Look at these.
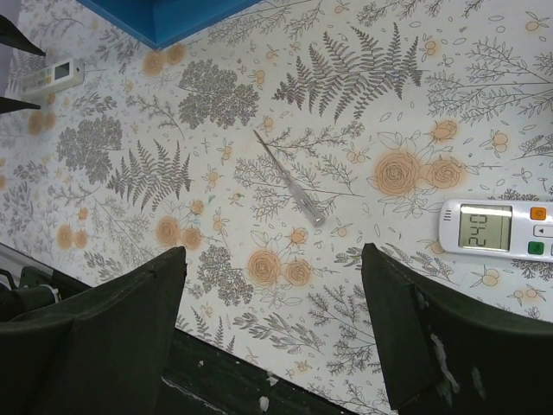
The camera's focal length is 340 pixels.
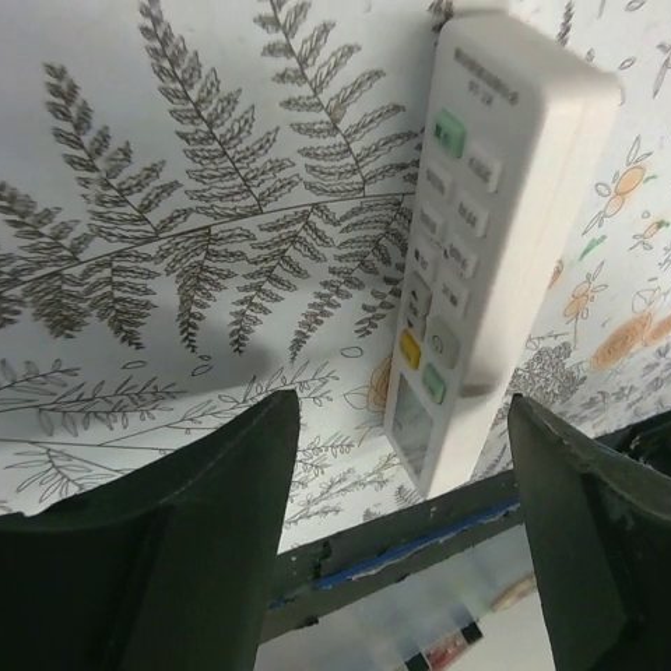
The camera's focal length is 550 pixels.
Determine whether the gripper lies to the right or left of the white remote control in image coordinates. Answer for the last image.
Left

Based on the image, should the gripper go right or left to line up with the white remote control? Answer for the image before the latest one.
Right

